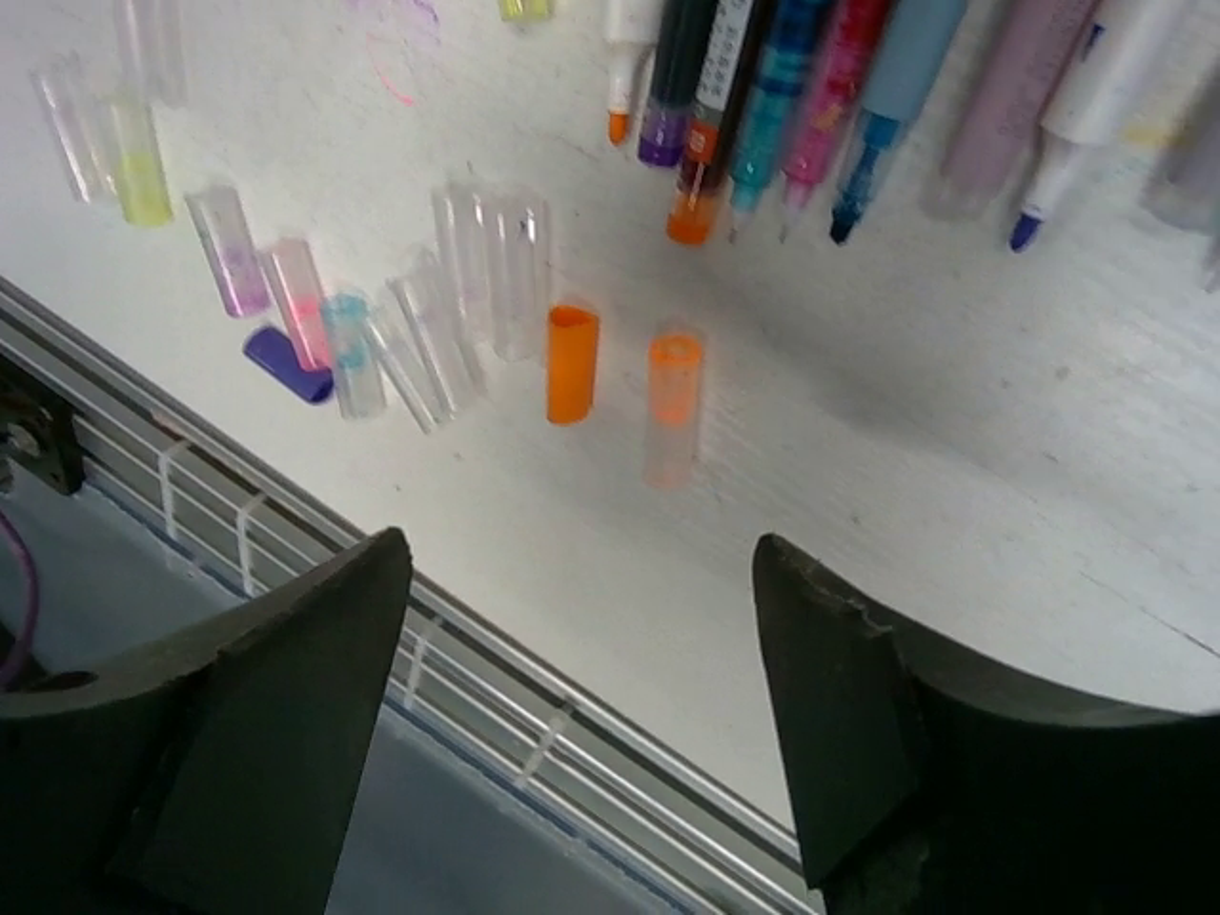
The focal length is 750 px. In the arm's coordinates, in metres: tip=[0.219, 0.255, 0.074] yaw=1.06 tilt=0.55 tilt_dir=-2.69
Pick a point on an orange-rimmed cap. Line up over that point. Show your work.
Orange-rimmed cap: pixel (675, 351)
Going straight down, the gripper lands at: (689, 422)
Gap right in the image ~ -0.004 m
Gap up in the image ~ 0.021 m
Image right, in the arm's axes = (cos(yaw), sin(yaw)) = (cos(1.06), sin(1.06)) = (0.489, 0.872)
Image up, in the arm's axes = (-sin(yaw), cos(yaw)) = (-0.872, 0.489)
Move = gap right * image right + gap up * image up = -0.004 * (0.489, 0.872) + 0.021 * (-0.872, 0.489) = (-0.020, 0.007) m
Target = tip + move = (0.219, 0.255) + (-0.020, 0.007) = (0.199, 0.262) m
Distance to move = sqrt((-0.020)**2 + 0.007**2) = 0.021 m
Lined up before moving (within 0.02 m)? 0.021 >= 0.02, so no
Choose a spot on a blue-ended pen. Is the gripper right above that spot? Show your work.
Blue-ended pen: pixel (921, 29)
Going straight down, the gripper lands at: (689, 422)
Gap right in the image ~ 0.039 m
Gap up in the image ~ 0.090 m
Image right, in the arm's axes = (cos(yaw), sin(yaw)) = (cos(1.06), sin(1.06)) = (0.489, 0.872)
Image up, in the arm's axes = (-sin(yaw), cos(yaw)) = (-0.872, 0.489)
Move = gap right * image right + gap up * image up = 0.039 * (0.489, 0.872) + 0.090 * (-0.872, 0.489) = (-0.059, 0.078) m
Target = tip + move = (0.219, 0.255) + (-0.059, 0.078) = (0.160, 0.333) m
Distance to move = sqrt((-0.059)**2 + 0.078**2) = 0.098 m
Lined up (within 0.02 m)? 0.098 >= 0.02, so no
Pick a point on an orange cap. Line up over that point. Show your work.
Orange cap: pixel (574, 325)
Going straight down, the gripper lands at: (689, 422)
Gap right in the image ~ -0.029 m
Gap up in the image ~ 0.024 m
Image right, in the arm's axes = (cos(yaw), sin(yaw)) = (cos(1.06), sin(1.06)) = (0.489, 0.872)
Image up, in the arm's axes = (-sin(yaw), cos(yaw)) = (-0.872, 0.489)
Move = gap right * image right + gap up * image up = -0.029 * (0.489, 0.872) + 0.024 * (-0.872, 0.489) = (-0.035, -0.014) m
Target = tip + move = (0.219, 0.255) + (-0.035, -0.014) = (0.184, 0.241) m
Distance to move = sqrt((-0.035)**2 + (-0.014)**2) = 0.038 m
Lined up before moving (within 0.02 m)? 0.038 >= 0.02, so no
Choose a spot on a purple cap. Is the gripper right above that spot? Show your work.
Purple cap: pixel (269, 347)
Going straight down, the gripper lands at: (689, 422)
Gap right in the image ~ -0.146 m
Gap up in the image ~ -0.007 m, ignoring height (the point only appears above the landing spot because of the viewpoint)
Image right, in the arm's axes = (cos(yaw), sin(yaw)) = (cos(1.06), sin(1.06)) = (0.489, 0.872)
Image up, in the arm's axes = (-sin(yaw), cos(yaw)) = (-0.872, 0.489)
Move = gap right * image right + gap up * image up = -0.146 * (0.489, 0.872) + (-0.007) * (-0.872, 0.489) = (-0.065, -0.131) m
Target = tip + move = (0.219, 0.255) + (-0.065, -0.131) = (0.154, 0.124) m
Distance to move = sqrt((-0.065)**2 + (-0.131)**2) = 0.146 m
Lined up (within 0.02 m)? 0.146 >= 0.02, so no
